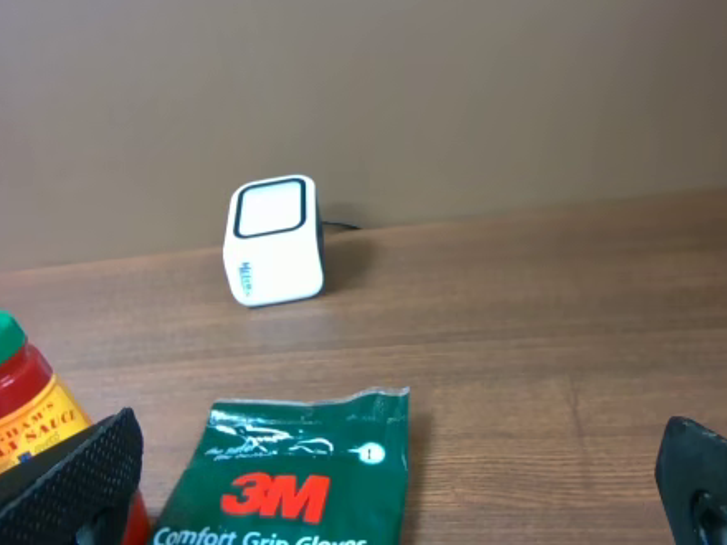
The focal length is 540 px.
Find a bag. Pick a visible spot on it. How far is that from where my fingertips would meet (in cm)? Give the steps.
Where the fingertips would meet: at (398, 442), depth ≈ 9.5 cm
Bag: at (296, 473), depth ≈ 30.6 cm
Forward = object depth - fingertip depth = 30.6 - 9.5 = 21.1 cm
Right of the fingertips ≈ -5.9 cm
Down from the fingertips ≈ 9.6 cm
Straight-line distance = sqrt(forward^2 + right^2 + down^2) = sqrt(21.1^2 + (-5.9)^2 + 9.6^2) = 23.9 cm
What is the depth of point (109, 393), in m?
0.431
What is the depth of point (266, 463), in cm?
31.7
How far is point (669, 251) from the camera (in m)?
0.494
